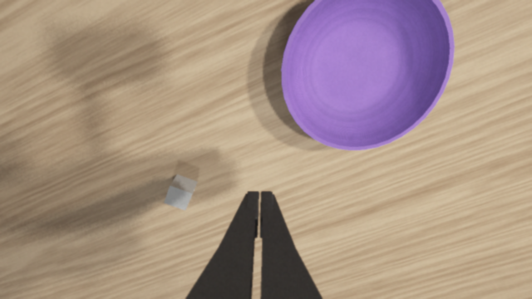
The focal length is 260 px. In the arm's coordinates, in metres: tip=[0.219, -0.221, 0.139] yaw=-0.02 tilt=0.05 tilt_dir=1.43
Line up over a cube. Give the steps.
Cube: at (180, 192)
Spot straight below the gripper: (262, 139)
Gap right in the picture: about -0.073 m
Gap up in the picture: about -0.044 m
Picture right, in the arm's axes = (cos(yaw), sin(yaw)) = (cos(-0.02), sin(-0.02)) = (1.000, -0.020)
Picture up, in the arm's axes = (-sin(yaw), cos(yaw)) = (0.020, 1.000)
Move = gap right * picture right + gap up * picture up = -0.073 * (1.000, -0.020) + (-0.044) * (0.020, 1.000) = (-0.074, -0.043) m
Target = tip + move = (0.219, -0.221) + (-0.074, -0.043) = (0.145, -0.264) m
Distance to move = sqrt((-0.074)^2 + (-0.043)^2) = 0.086 m
Already lined up (within 0.02 m)? 0.086 >= 0.02, so no
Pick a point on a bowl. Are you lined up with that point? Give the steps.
Bowl: at (366, 69)
Spot straight below the gripper: (262, 139)
Gap right in the picture: about 0.084 m
Gap up in the picture: about 0.064 m
Picture right, in the arm's axes = (cos(yaw), sin(yaw)) = (cos(-0.02), sin(-0.02)) = (1.000, -0.020)
Picture up, in the arm's axes = (-sin(yaw), cos(yaw)) = (0.020, 1.000)
Move = gap right * picture right + gap up * picture up = 0.084 * (1.000, -0.020) + 0.064 * (0.020, 1.000) = (0.085, 0.062) m
Target = tip + move = (0.219, -0.221) + (0.085, 0.062) = (0.304, -0.159) m
Distance to move = sqrt(0.085^2 + 0.062^2) = 0.105 m
Lined up (within 0.02 m)? 0.105 >= 0.02, so no
